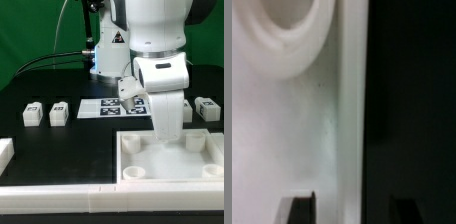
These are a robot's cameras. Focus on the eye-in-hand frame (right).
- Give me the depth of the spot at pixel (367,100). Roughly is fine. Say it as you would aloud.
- Four inches.
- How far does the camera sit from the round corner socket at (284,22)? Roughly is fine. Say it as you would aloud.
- Three inches.
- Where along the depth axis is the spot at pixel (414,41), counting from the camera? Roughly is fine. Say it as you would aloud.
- Four inches.
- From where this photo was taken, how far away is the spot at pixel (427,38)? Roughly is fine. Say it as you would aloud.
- Four inches.
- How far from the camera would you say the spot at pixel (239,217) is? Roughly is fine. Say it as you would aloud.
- Four inches.
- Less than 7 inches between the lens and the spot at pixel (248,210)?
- Yes.
